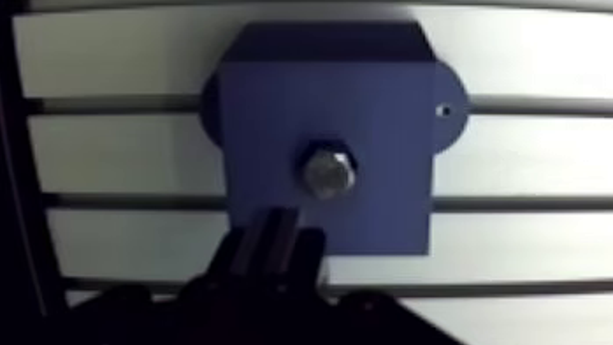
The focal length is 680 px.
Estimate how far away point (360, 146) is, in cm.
23.4
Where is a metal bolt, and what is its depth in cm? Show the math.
Pixel: (327, 168)
Endpoints: (310, 153), (347, 190)
Apparent size = √((347 - 310)² + (190 - 153)²) = 52 px
Real size ≈ 1.8 cm
Distance = focal length × real size / apparent size = 680 × 1.8 / 52 = 23.5 cm
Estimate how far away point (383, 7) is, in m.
0.28
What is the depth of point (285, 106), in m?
0.23
